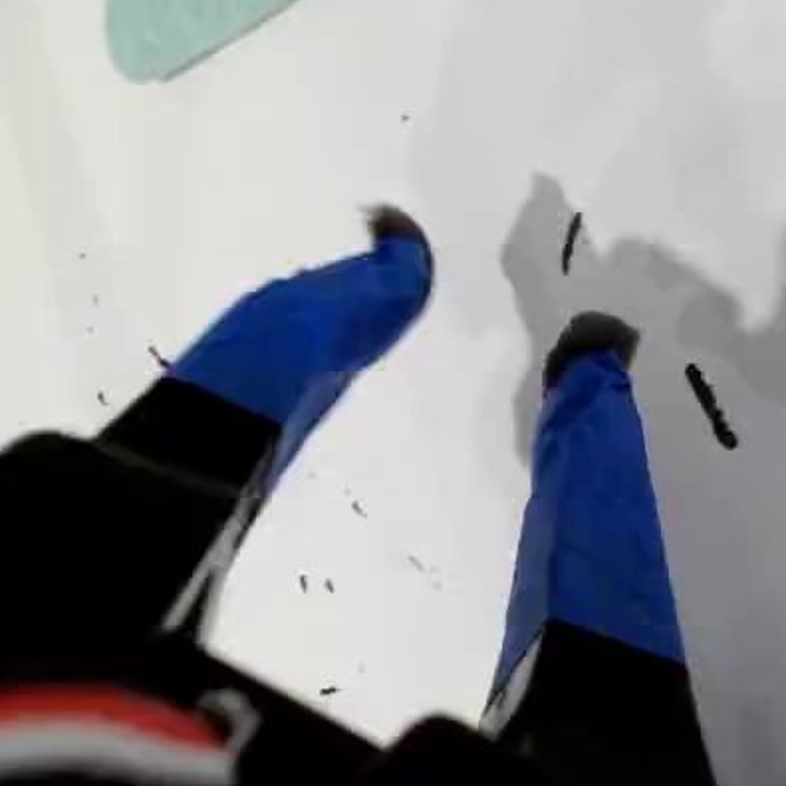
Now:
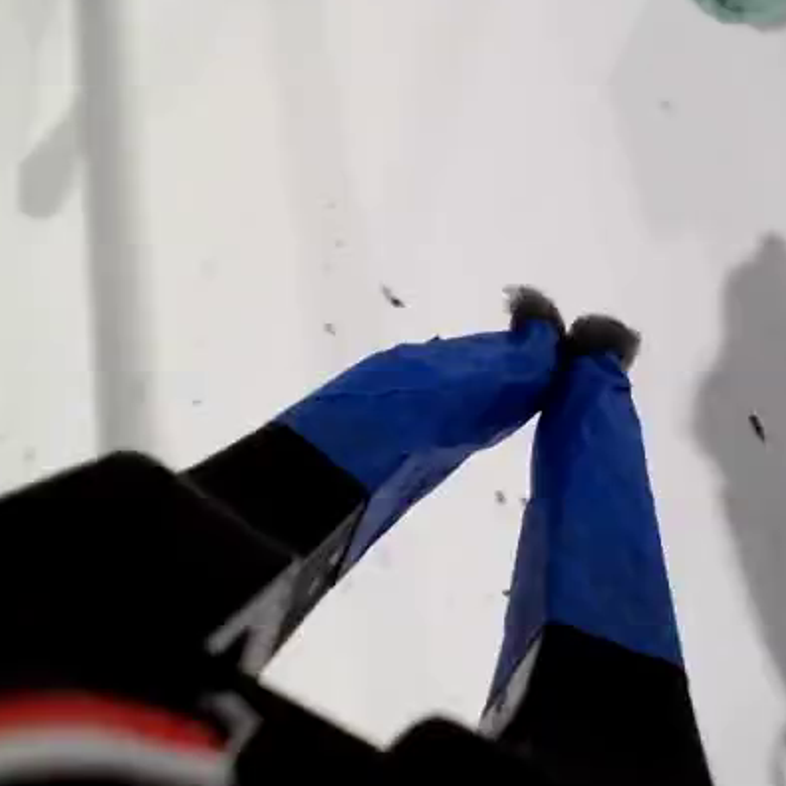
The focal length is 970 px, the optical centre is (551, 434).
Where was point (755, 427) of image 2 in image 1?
hidden
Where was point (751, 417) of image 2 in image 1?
hidden
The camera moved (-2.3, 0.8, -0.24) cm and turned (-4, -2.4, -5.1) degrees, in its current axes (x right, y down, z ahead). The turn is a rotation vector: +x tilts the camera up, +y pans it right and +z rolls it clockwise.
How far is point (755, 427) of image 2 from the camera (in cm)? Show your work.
In image 1: hidden, so can't triangulate
Depth by eye ≈ 17.9 cm
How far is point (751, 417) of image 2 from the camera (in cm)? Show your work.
In image 1: hidden, so can't triangulate
Depth by eye ≈ 17.9 cm
